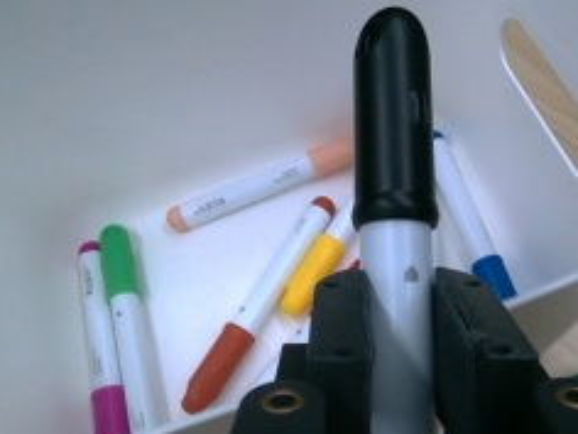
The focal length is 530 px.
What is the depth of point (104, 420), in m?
0.25
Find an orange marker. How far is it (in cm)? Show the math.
Pixel: (206, 383)
Edges: (188, 410), (328, 200)
Apparent span = √((328 - 188)² + (410 - 200)²) = 252 px
Physical span ≈ 13.2 cm
Distance from the camera = focal length × physical span / apparent span = 530 × 13.2 / 252 = 27.8 cm
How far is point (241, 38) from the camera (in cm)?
24.9
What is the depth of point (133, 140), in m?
0.28
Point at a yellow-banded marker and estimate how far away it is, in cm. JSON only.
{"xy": [331, 243], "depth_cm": 28.5}
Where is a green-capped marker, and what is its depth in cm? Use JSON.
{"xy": [116, 246], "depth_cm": 28.7}
